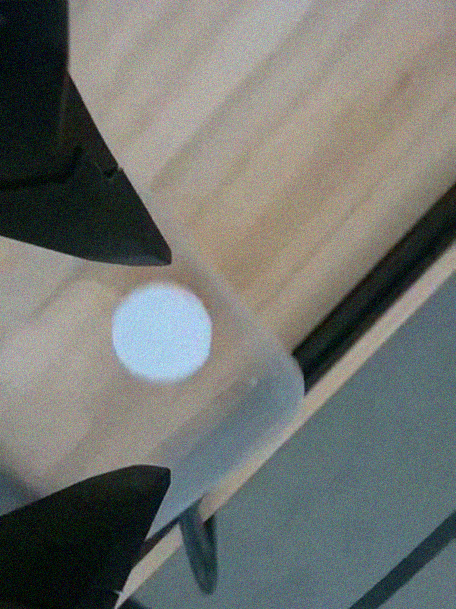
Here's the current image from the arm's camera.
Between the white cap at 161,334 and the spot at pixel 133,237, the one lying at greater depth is the white cap at 161,334.
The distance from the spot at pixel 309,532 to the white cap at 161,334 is 1179 mm.
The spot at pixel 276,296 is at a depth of 260 mm.
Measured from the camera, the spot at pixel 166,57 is 239 mm away.
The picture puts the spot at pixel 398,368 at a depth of 1080 mm.
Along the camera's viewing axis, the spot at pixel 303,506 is 1126 mm out.
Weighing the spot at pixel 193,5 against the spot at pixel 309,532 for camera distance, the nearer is the spot at pixel 193,5.
